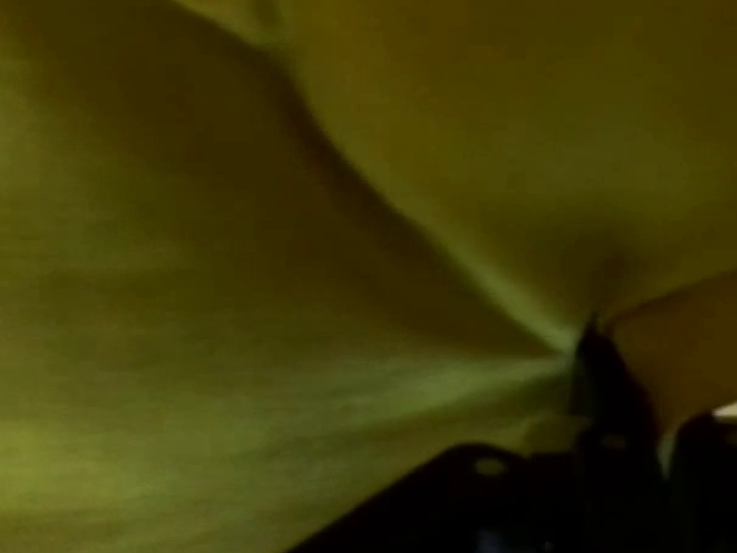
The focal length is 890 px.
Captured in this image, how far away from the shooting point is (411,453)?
16.5 centimetres

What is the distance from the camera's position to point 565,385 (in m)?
0.16

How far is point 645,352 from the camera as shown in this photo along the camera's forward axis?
144mm

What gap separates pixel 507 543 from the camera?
0.12 metres
